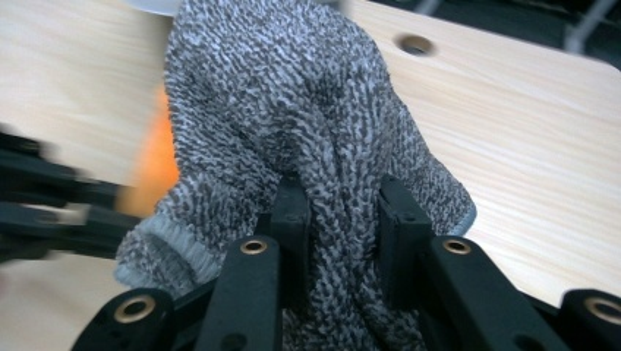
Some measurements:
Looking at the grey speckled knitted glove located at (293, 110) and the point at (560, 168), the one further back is the point at (560, 168).
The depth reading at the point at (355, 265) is 0.085 m.
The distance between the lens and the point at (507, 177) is 0.284 m.
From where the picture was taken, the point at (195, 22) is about 0.096 m away.
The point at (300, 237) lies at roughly 0.074 m from the camera.
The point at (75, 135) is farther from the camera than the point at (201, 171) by 0.191 m.
